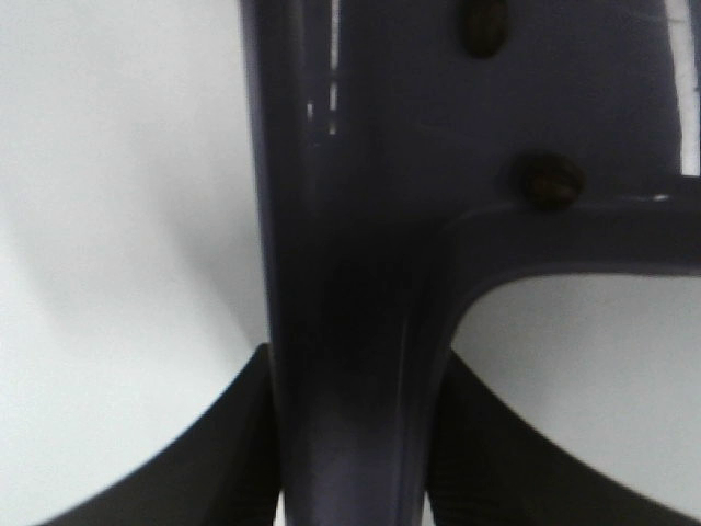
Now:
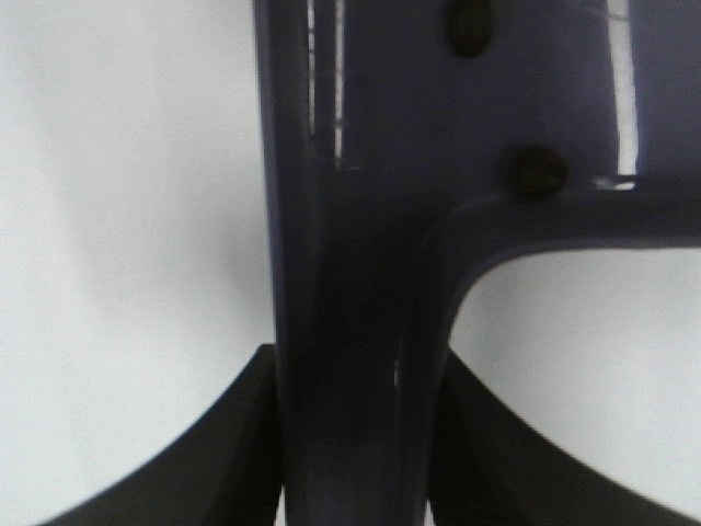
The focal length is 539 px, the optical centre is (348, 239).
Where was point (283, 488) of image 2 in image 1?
moved
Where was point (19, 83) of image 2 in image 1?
out of view
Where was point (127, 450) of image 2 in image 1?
hidden
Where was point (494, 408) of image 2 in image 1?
on the gripper
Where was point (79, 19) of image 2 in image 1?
out of view
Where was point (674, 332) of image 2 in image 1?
out of view
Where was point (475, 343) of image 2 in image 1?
[638, 320]
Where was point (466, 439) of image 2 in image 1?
on the gripper
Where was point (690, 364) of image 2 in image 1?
out of view
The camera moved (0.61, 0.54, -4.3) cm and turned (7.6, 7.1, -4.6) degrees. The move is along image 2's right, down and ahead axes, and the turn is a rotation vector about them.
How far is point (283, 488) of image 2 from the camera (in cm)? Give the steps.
In image 1: it moved, so can't triangulate
Depth ≈ 11.9 cm
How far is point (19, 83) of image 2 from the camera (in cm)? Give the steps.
In image 1: out of view, so can't triangulate
Depth ≈ 12.8 cm
